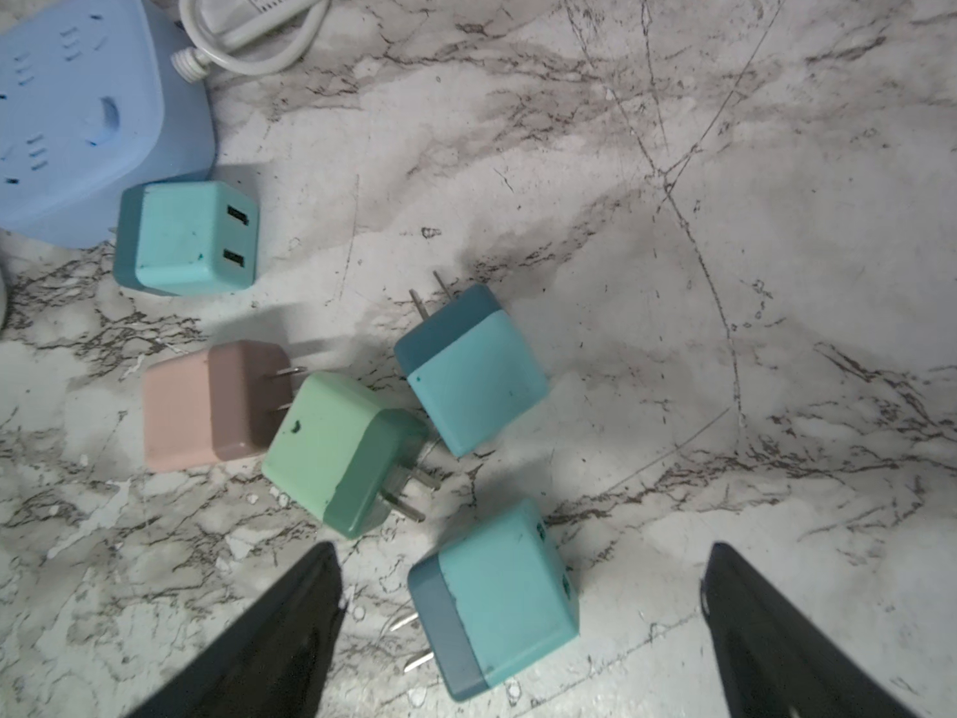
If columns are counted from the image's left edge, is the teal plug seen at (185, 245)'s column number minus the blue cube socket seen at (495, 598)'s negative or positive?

Negative

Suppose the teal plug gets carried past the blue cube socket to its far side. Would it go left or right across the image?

Right

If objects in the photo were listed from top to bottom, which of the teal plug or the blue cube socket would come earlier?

The teal plug

